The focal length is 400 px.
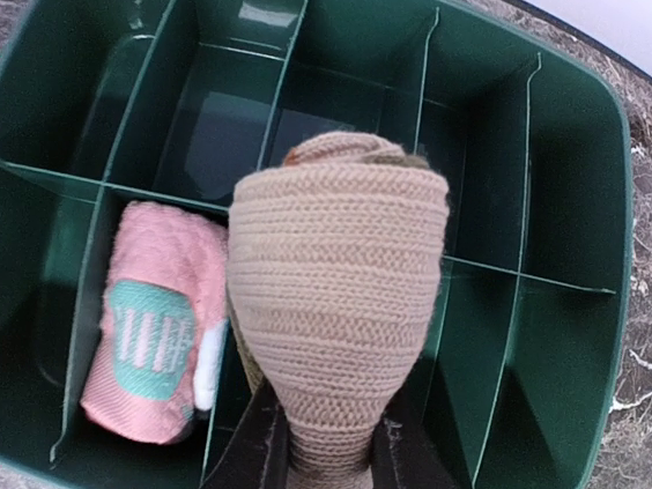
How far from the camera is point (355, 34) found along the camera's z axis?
186 millimetres

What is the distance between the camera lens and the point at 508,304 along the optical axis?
16.4cm

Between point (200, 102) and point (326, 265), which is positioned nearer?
point (326, 265)

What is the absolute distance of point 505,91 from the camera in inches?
7.60

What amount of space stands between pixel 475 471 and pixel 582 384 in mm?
73

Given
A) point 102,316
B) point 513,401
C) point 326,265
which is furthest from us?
point 513,401

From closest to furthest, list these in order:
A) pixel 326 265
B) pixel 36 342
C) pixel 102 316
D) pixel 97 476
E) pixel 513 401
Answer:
pixel 326 265 < pixel 97 476 < pixel 102 316 < pixel 36 342 < pixel 513 401

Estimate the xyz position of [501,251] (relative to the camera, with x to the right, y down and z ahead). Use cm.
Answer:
(8.6, 0.3, 18.1)

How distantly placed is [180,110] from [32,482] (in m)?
0.250

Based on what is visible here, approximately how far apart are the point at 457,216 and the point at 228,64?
0.166m

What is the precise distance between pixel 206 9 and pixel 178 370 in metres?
0.179

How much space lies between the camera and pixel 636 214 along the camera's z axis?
0.272 metres

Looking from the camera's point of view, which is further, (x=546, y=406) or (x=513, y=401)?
(x=513, y=401)

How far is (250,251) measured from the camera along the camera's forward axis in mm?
67

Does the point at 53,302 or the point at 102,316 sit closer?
the point at 102,316

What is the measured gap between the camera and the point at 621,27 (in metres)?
0.274

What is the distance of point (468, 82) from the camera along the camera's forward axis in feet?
0.675

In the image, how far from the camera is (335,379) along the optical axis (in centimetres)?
6.1

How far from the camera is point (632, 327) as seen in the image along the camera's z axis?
10.25 inches

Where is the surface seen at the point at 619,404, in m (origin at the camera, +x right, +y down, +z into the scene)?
(0.246, 0.134, 0.252)

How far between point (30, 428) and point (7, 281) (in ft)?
0.234

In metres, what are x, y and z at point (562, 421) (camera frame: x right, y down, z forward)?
(0.126, 0.094, 0.171)
